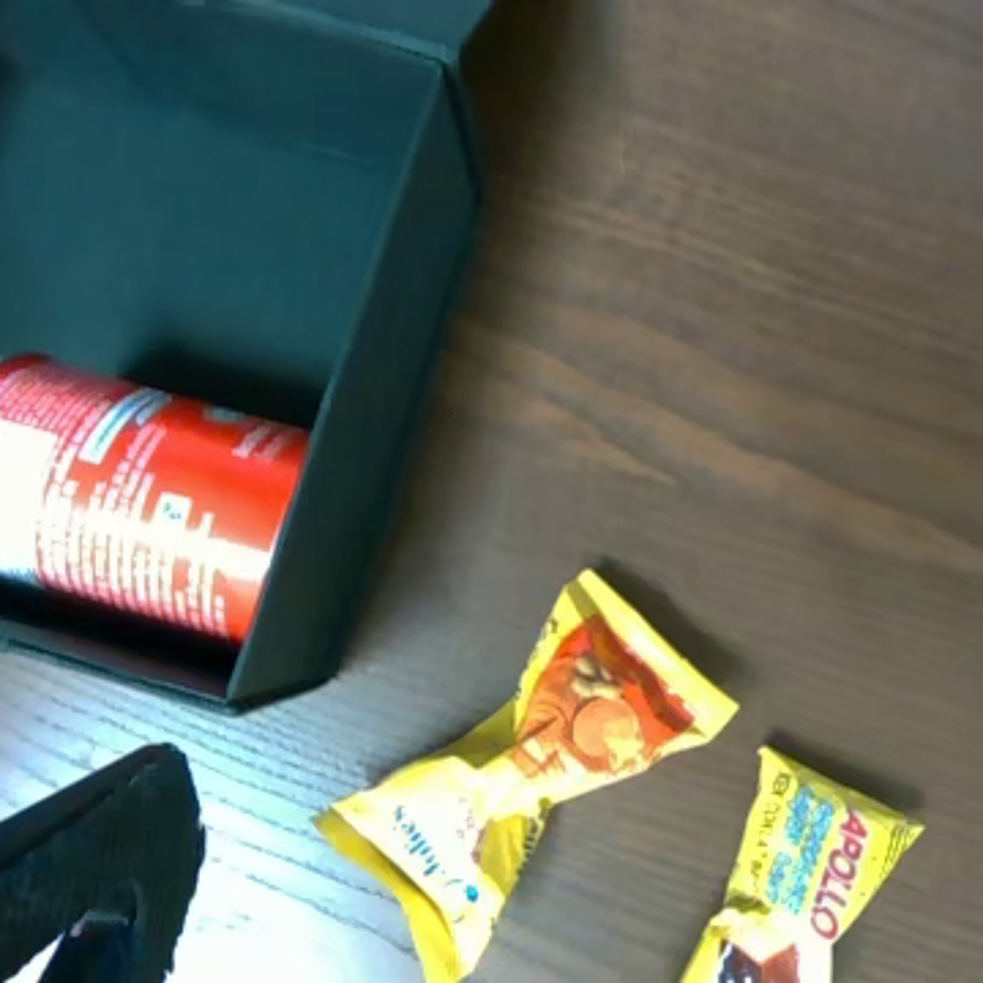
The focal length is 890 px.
- Which would a vertical shutter slit moving right-to-left across the frame expose first, the yellow packet located at x=610, y=708 or the can located at x=102, y=490? Format: JSON
- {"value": "the yellow packet"}
- Which is horizontally closer to the image's left edge, the yellow packet located at x=610, y=708 or the can located at x=102, y=490? Format: JSON
- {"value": "the can"}
- If each object's y is its pixel distance from the top edge of the image, which is farther from zero, the can located at x=102, y=490 or the yellow packet located at x=610, y=708? Format: JSON
- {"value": "the yellow packet"}
